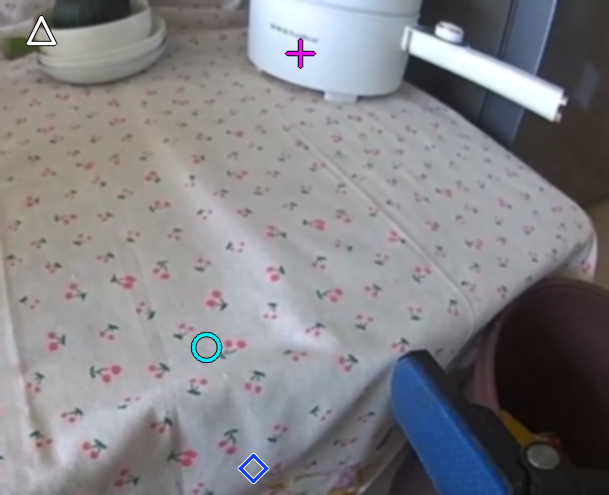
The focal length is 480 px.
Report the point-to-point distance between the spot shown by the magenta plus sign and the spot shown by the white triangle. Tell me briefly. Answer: Somewhere around 0.312 m.
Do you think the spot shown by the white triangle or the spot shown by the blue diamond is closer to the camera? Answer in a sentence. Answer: The spot shown by the blue diamond is closer.
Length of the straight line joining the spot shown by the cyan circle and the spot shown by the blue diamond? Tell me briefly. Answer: Looks like 0.082 m.
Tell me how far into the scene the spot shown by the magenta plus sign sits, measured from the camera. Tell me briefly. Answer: Depth: 0.536 m.
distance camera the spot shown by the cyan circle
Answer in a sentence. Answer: The camera is 0.289 m from the spot shown by the cyan circle.
